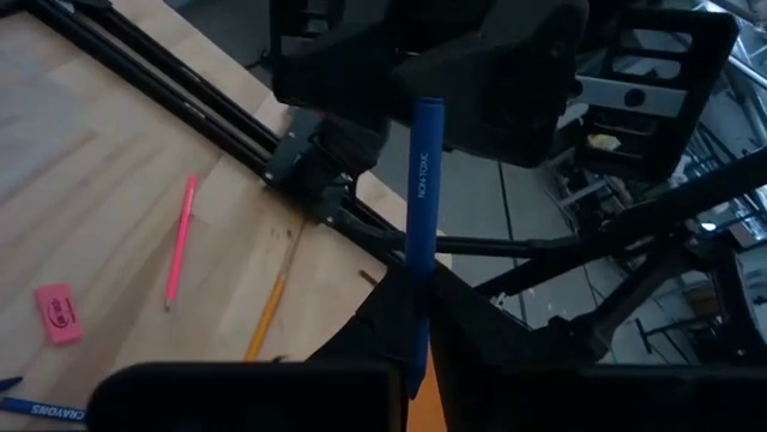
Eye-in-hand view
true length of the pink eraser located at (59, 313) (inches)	2
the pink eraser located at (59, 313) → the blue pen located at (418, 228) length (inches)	14
